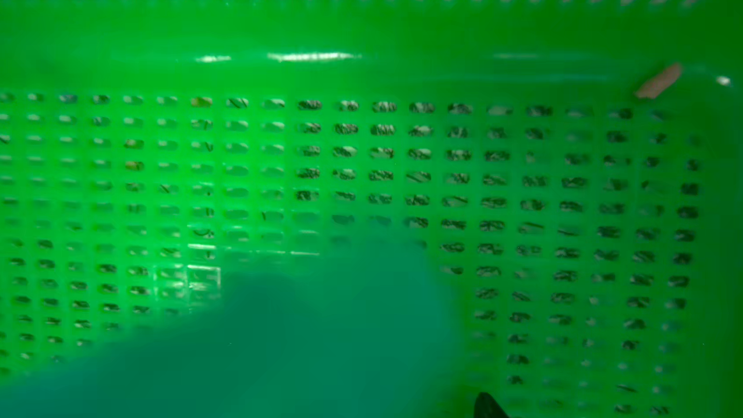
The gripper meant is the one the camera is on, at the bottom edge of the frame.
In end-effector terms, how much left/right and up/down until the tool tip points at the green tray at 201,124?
6.3 centimetres to the left and 7.6 centimetres up
